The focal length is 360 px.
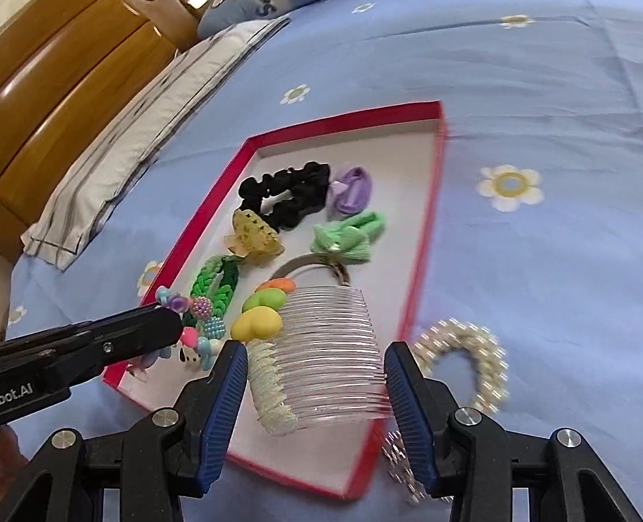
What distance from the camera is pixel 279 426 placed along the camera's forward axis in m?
0.106

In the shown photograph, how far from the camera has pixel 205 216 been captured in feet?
1.052

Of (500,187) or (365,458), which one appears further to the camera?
(500,187)

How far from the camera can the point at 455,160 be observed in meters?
0.251

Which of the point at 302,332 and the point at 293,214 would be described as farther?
the point at 293,214

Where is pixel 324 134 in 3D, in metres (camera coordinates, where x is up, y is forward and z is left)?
(0.122, 0.332, -0.003)

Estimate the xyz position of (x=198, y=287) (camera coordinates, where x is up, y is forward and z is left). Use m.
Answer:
(-0.019, 0.250, 0.089)

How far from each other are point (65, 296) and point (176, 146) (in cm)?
30.7

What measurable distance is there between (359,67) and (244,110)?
0.191 meters

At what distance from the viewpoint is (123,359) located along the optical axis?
139 millimetres

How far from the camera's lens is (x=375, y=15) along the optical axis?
20.21 inches

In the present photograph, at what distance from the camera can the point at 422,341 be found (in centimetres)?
17.0

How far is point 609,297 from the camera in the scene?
14.1cm

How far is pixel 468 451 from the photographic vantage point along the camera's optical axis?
0.219 ft

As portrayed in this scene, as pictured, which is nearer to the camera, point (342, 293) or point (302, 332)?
point (302, 332)

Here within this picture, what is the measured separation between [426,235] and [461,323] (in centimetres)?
6.0

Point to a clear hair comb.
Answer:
(323, 352)

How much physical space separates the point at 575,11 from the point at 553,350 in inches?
17.48
